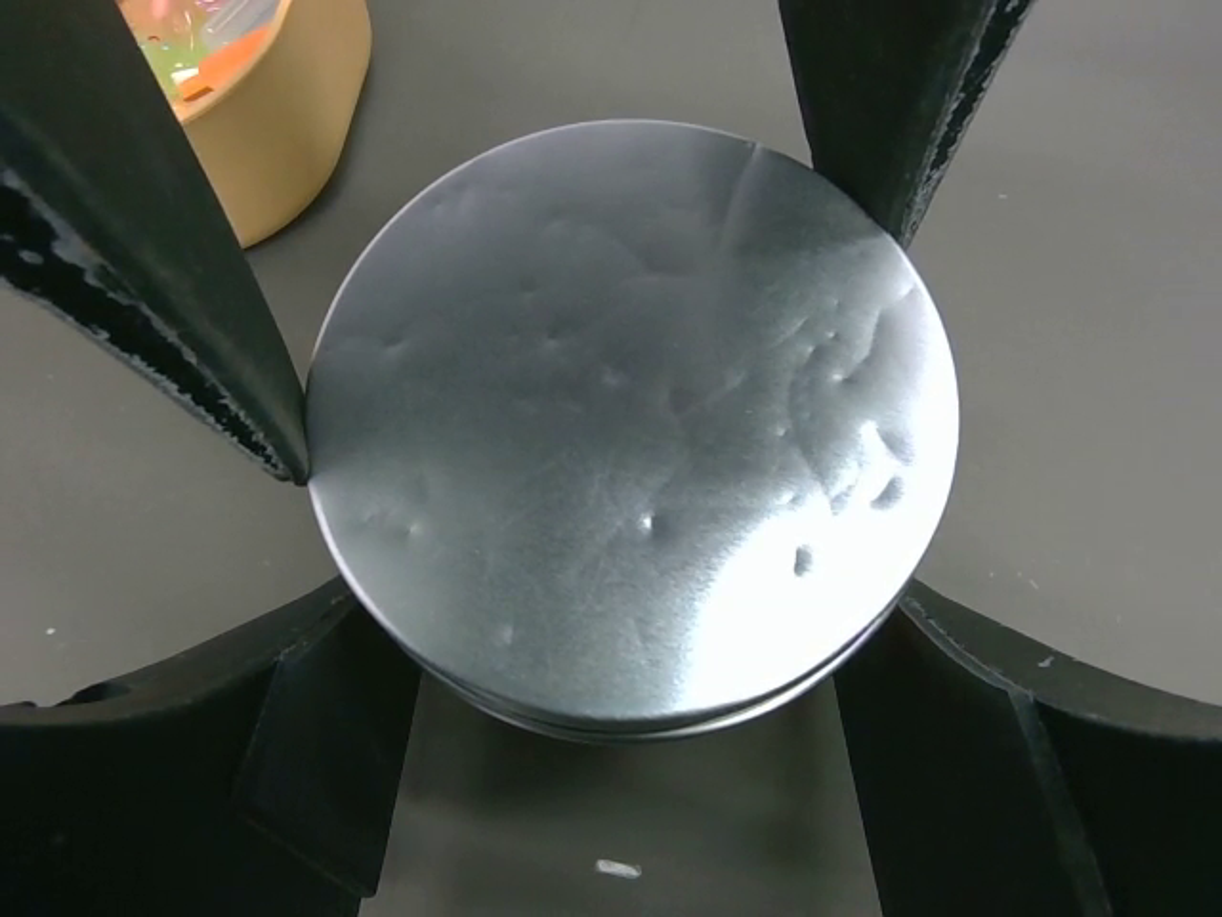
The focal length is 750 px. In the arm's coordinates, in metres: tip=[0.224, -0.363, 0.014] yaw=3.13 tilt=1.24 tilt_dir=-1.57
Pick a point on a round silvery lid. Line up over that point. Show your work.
Round silvery lid: at (634, 405)
Spot straight below the gripper: (625, 555)
Offset right in the image ≈ 0.004 m
Offset up in the image ≈ 0.002 m
Image right, in the arm's axes = (cos(yaw), sin(yaw)) = (cos(3.13), sin(3.13)) = (-1.000, 0.012)
Image up, in the arm's axes = (-sin(yaw), cos(yaw)) = (-0.012, -1.000)
Move = offset right · image right + offset up · image up = 0.004 · (-1.000, 0.012) + 0.002 · (-0.012, -1.000) = (-0.004, -0.002) m
Goal = tip + move = (0.224, -0.363) + (-0.004, -0.002) = (0.220, -0.365) m
Length of the move = √((-0.004)² + (-0.002)²) = 0.004 m
Lined up before the move (within 0.02 m)? 0.004 < 0.02, so yes
